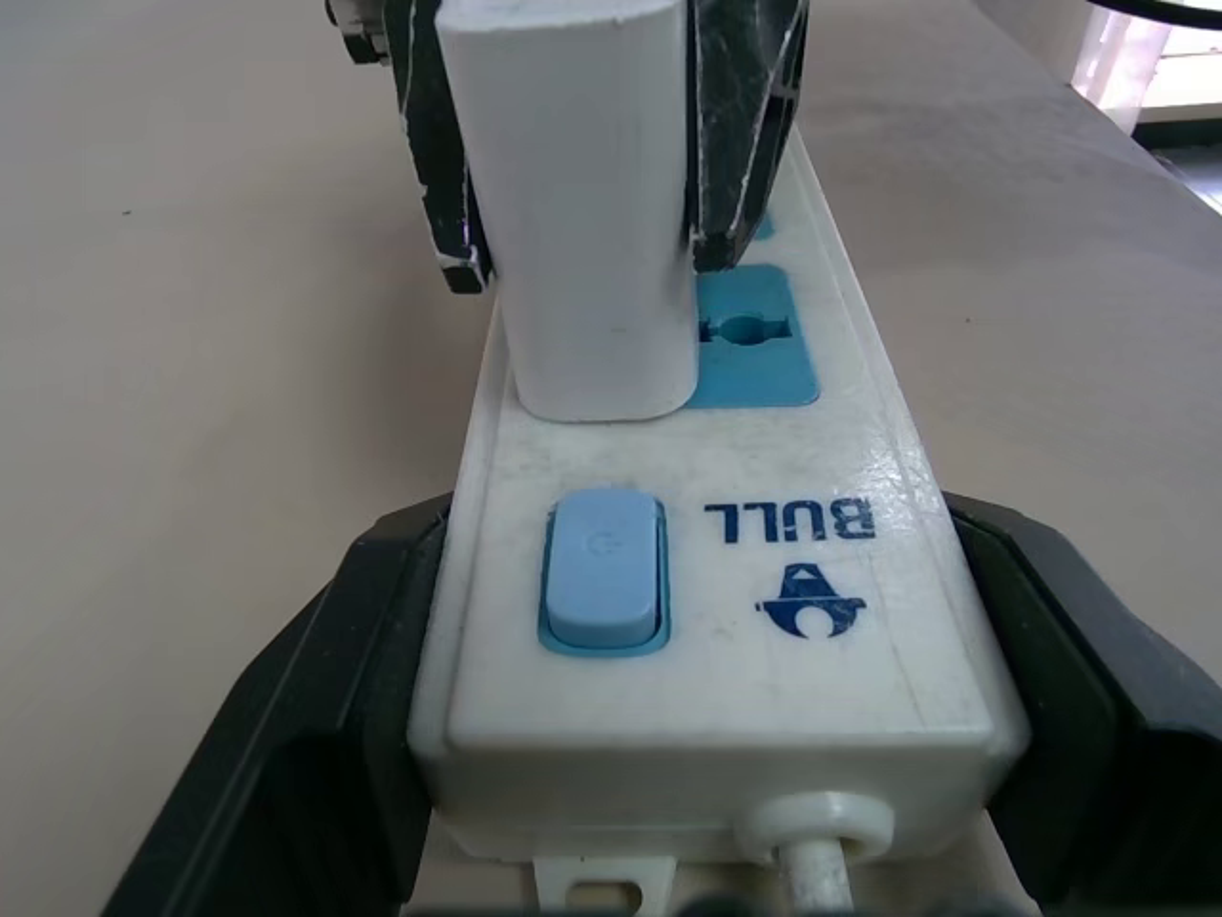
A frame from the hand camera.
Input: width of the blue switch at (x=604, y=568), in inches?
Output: About 0.5 inches.
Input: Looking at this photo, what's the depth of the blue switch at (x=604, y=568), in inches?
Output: About 3.0 inches.
